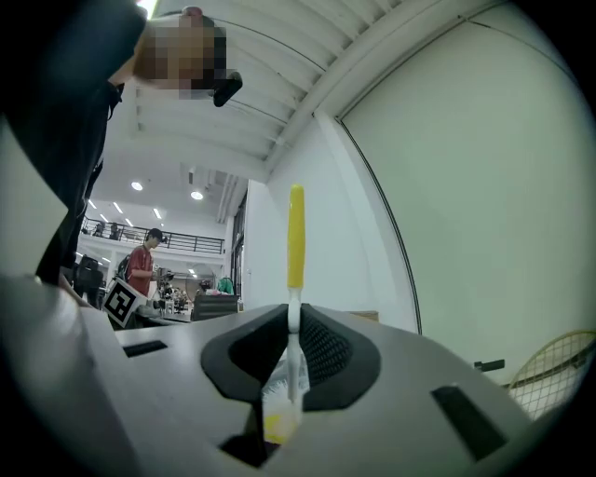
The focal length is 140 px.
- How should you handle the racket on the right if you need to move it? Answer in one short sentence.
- Grip it by its handle or frame and avoid pressing on the strings.
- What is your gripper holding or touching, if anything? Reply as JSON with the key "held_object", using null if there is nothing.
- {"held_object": "brush with a yellow and white handle"}
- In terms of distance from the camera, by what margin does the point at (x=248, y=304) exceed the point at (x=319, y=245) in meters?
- 1.1 m more distance.
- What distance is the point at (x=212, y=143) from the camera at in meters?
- Depth: 1.5 m.
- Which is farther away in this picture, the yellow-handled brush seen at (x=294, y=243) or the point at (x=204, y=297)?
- The more distant is the point at (x=204, y=297).
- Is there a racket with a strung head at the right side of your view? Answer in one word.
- Yes
